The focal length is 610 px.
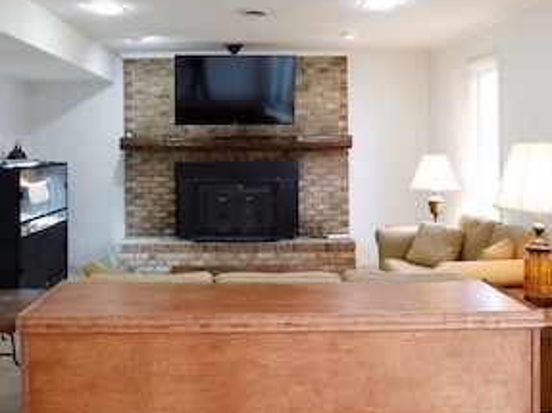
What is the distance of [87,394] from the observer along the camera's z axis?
2131mm

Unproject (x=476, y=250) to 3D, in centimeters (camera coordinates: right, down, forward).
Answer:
(145, 30, 456)

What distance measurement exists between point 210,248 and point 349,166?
1.73 meters

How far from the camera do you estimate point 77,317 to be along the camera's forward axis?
210 cm

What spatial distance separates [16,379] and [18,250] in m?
1.59

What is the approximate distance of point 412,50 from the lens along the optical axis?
6.46 m

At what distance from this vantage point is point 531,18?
13.5ft

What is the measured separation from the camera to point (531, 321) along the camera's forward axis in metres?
2.17

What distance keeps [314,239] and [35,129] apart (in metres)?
3.26

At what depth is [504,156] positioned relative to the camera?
4748 millimetres

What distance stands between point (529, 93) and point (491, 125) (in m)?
1.03

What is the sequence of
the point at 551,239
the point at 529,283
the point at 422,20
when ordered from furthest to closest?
the point at 422,20
the point at 551,239
the point at 529,283

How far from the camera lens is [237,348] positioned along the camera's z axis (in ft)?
7.03

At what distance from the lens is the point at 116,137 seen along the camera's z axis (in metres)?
6.48

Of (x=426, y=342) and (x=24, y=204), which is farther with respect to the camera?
(x=24, y=204)

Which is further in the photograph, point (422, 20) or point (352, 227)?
point (352, 227)

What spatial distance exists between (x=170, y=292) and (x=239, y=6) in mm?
2508

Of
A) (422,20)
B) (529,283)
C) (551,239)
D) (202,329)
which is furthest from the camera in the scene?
(422,20)

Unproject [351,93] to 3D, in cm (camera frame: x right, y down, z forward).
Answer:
(80, -124, 651)

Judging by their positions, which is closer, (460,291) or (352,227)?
(460,291)

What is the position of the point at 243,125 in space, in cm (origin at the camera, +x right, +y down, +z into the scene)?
(-36, -88, 643)

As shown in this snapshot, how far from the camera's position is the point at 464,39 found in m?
5.42

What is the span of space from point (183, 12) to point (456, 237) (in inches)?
105
